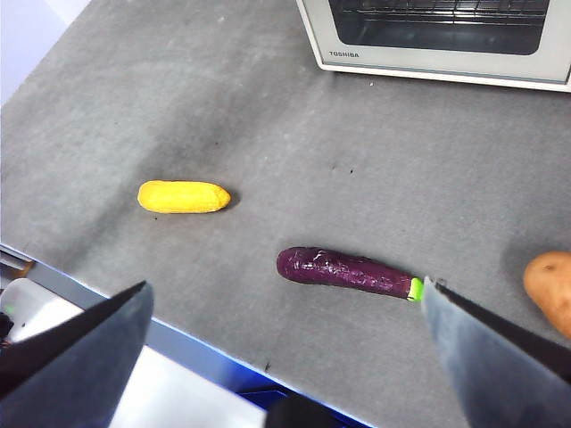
Query: Which direction, right or left, do you sweep the brown potato to get it closer to the gripper, as the camera sees it?
Result: left
Query: If a tool must reach the eggplant from the side facing the brown potato, is that left or right, from the camera's view?
Result: right
Query: If a tag for the gripper must sit beside it facing away from the eggplant, should it go on the gripper's left or right side?
Result: left
